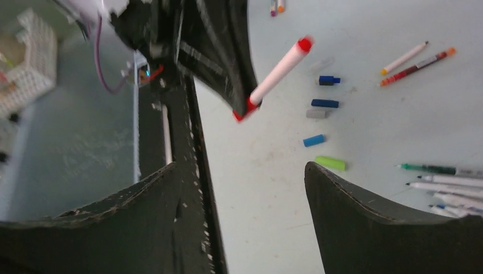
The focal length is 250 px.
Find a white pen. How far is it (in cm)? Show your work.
Location: (416, 49)
Endpoints: (381, 73), (428, 42)
Size in the image = sqrt((428 - 381)^2 + (73 - 42)^2) = 56 px
Physical size: about 8.8 cm
Depth = focal length * physical size / size in the image = 250 * 8.8 / 56 = 39.3 cm
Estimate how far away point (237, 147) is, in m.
0.419
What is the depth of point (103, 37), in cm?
72.3
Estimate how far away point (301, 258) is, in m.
0.317
